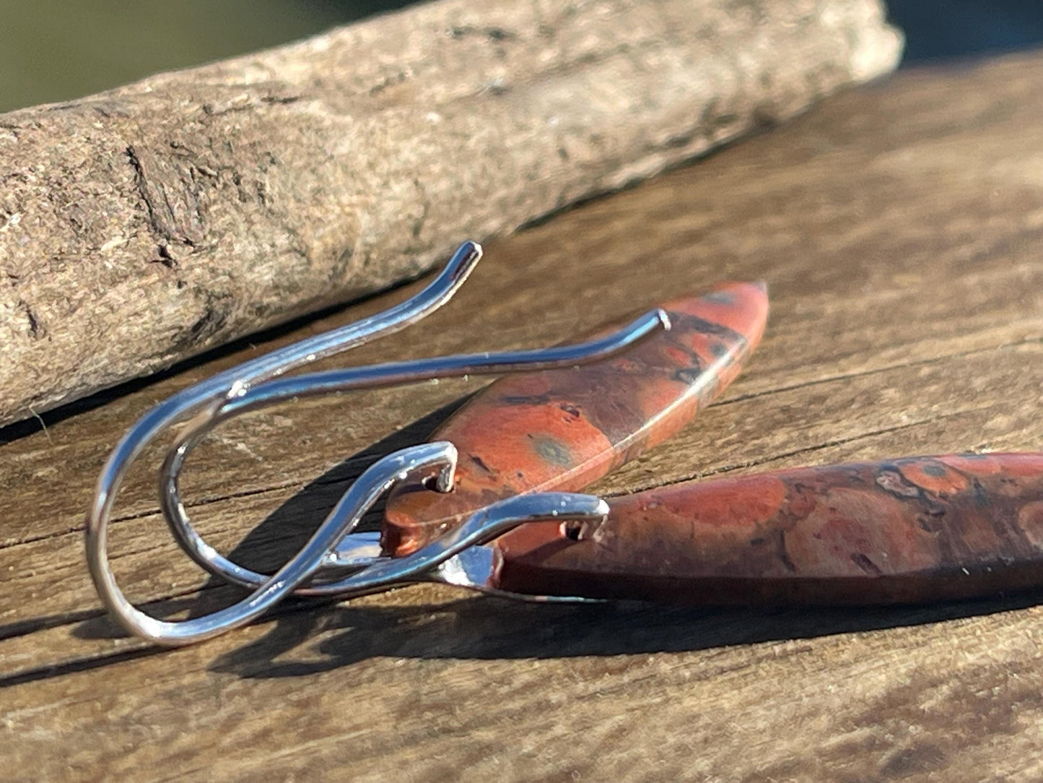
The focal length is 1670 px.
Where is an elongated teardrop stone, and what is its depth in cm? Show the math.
Location: (585, 414)
Endpoints: (382, 530), (766, 311)
Apparent size = sqrt((766 - 382)^2 + (530 - 311)^2) = 442 px
True size: about 1.9 cm
Distance = focal length * true size / apparent size = 1670 * 1.9 / 442 = 7.2 cm
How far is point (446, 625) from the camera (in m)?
0.064
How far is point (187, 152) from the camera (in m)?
0.076
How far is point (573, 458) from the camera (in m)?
0.069
